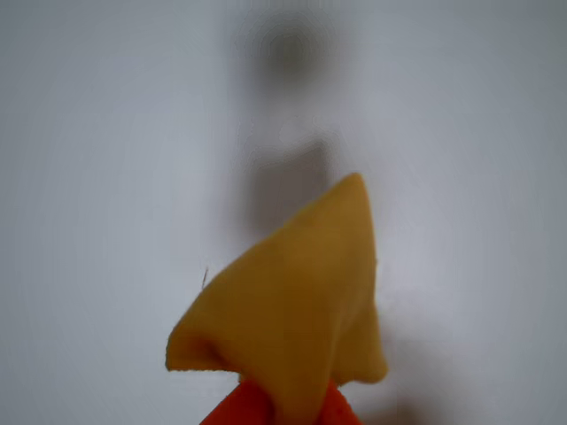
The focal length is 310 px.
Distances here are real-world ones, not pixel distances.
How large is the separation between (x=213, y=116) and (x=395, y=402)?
21.5 cm

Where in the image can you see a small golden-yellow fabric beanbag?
(298, 305)

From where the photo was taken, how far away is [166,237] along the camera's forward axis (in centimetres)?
20.3

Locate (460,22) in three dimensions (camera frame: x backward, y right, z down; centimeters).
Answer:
(-16.9, 9.9, -10.8)

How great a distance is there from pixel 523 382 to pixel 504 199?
11.3 centimetres

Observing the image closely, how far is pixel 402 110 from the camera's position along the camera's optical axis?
0.585 ft

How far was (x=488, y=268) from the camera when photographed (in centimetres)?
18.2

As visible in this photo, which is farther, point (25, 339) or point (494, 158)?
point (25, 339)

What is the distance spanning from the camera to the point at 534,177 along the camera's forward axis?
6.85 inches

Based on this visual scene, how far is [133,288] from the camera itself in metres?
0.209

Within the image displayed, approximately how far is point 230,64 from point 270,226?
102 millimetres

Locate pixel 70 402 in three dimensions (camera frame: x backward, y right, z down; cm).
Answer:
(-22.3, -15.5, 13.6)

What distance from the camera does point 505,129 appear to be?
6.81 inches

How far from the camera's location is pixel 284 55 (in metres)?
0.183

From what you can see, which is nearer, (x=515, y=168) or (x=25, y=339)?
(x=515, y=168)

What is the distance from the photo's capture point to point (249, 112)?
0.189 m

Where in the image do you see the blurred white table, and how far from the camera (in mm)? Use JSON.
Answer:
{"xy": [106, 134], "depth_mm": 201}

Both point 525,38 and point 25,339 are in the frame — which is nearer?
point 525,38

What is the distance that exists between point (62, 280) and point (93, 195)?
2.61 inches
